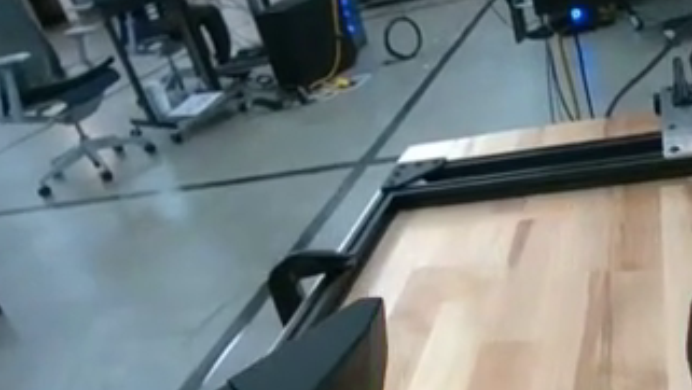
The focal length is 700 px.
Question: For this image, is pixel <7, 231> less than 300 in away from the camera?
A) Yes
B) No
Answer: A

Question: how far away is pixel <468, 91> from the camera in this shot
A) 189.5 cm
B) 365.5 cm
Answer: B

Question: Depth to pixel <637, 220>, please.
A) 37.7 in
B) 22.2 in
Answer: B

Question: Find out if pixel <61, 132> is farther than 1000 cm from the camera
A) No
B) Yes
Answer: A

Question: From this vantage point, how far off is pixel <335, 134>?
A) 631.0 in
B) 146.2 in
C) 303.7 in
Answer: B

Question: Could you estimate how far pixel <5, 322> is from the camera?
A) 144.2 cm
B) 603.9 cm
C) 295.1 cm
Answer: C

